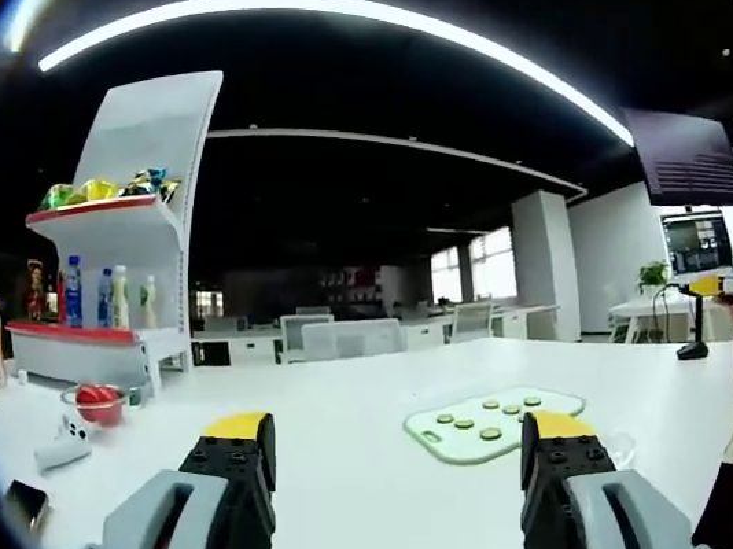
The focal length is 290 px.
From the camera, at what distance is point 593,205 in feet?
12.803

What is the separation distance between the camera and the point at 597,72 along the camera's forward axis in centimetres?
150.5

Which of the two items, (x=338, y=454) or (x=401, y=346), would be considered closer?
(x=338, y=454)

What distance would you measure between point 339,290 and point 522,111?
3618 mm

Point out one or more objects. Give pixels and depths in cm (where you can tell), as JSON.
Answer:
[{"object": "monitor", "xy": [697, 242]}, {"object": "pale green cutting board", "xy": [486, 424], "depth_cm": 37.8}, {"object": "red bowl", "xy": [98, 402]}, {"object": "phone", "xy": [25, 504]}, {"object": "white table", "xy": [360, 393], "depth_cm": 66.1}]

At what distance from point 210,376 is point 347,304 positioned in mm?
3792

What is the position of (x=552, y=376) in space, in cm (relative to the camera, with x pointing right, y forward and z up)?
(43.1, 55.1, -24.4)

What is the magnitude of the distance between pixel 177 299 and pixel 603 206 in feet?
18.622

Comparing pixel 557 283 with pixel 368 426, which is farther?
pixel 557 283

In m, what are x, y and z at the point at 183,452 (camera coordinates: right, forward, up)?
(-0.284, 0.310, -0.262)

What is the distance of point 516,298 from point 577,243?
1.625 metres

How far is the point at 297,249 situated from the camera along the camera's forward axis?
454.5cm

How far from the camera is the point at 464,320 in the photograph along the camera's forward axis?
2704mm

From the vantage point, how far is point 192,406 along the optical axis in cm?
52.2

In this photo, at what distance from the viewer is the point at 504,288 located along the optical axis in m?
4.970

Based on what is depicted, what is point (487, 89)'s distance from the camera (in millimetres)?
2196

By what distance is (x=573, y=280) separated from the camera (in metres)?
3.840

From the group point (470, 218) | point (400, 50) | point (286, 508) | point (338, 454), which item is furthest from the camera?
point (470, 218)
